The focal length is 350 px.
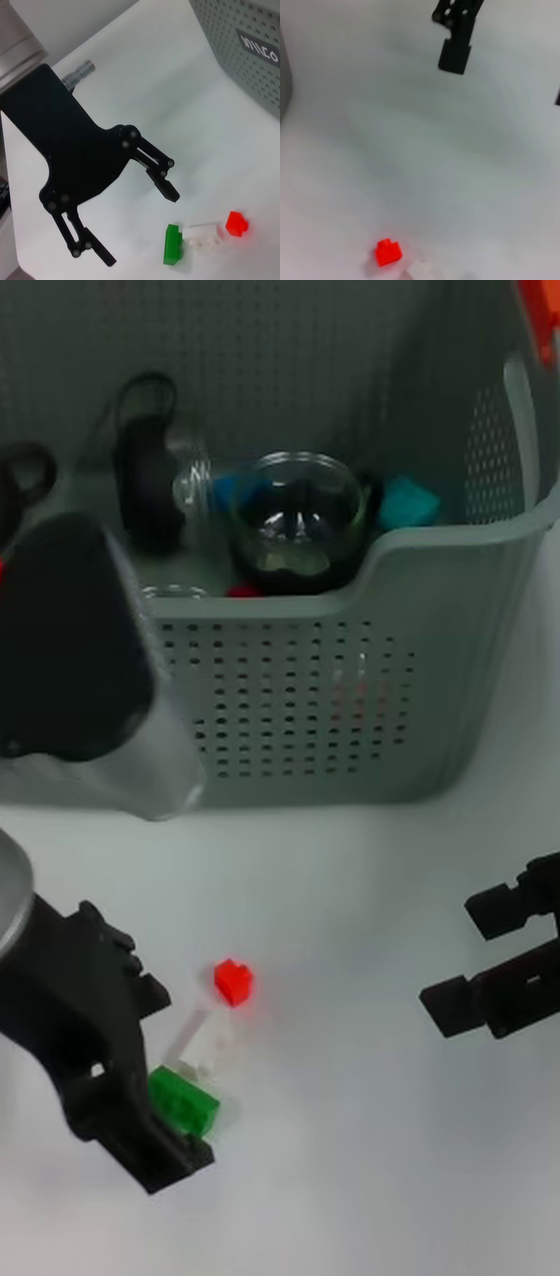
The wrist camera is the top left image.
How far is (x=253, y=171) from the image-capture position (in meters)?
0.325

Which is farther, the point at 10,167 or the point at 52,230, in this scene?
the point at 10,167

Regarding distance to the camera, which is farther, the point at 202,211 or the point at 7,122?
the point at 7,122

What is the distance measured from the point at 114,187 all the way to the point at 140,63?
218 millimetres

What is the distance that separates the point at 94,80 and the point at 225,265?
38.1 cm

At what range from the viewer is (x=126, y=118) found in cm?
47.2

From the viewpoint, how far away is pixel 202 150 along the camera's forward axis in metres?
0.371

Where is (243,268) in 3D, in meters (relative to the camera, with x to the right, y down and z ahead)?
(0.081, 0.101, 0.278)

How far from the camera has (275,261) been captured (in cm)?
26.9

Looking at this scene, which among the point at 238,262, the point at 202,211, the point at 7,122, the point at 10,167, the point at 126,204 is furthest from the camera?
the point at 7,122

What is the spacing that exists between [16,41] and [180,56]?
1.035 feet

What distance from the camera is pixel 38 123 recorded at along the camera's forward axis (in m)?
0.229

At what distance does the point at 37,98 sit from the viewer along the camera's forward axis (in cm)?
22.7

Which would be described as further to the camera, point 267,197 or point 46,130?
point 267,197

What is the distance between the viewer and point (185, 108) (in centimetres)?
42.5

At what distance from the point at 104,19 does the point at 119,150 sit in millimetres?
532

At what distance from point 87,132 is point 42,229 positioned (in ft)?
0.756

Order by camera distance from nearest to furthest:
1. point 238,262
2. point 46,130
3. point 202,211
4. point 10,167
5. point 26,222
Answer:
point 46,130
point 238,262
point 202,211
point 26,222
point 10,167

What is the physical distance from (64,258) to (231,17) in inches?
11.27

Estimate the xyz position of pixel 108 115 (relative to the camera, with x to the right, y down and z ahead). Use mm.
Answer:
(-44, -34, 497)

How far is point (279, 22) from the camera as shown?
0.720 ft

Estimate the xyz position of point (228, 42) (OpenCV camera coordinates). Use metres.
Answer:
(0.080, -0.089, 0.322)

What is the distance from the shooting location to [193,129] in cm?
39.6
